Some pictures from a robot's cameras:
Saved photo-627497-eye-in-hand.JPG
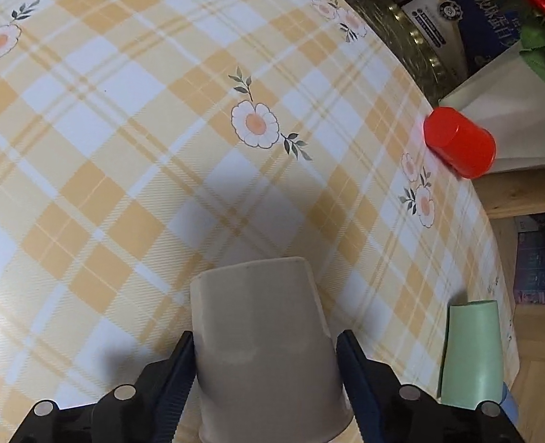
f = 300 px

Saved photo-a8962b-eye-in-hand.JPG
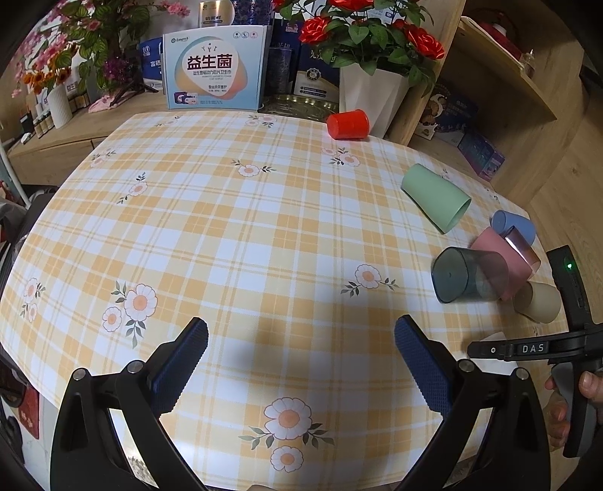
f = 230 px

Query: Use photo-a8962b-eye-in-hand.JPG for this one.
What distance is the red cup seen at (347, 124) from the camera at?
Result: 0.382 m, roughly.
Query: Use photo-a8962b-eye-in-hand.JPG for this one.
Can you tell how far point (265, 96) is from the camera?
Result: It's roughly 0.549 m from the lens.
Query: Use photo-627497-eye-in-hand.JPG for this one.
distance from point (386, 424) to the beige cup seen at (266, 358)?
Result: Best guess: 0.042 m.
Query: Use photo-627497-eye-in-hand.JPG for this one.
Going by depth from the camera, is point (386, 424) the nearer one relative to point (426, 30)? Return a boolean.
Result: True
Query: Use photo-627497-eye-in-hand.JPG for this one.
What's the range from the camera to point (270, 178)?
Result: Approximately 0.158 m.
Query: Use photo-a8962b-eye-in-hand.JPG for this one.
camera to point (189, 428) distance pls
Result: It's roughly 0.131 m from the lens.
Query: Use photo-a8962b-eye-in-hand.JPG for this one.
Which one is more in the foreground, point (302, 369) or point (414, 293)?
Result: The nearer one is point (302, 369).
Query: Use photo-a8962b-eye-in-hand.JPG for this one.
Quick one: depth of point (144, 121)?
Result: It's roughly 0.380 m from the lens.
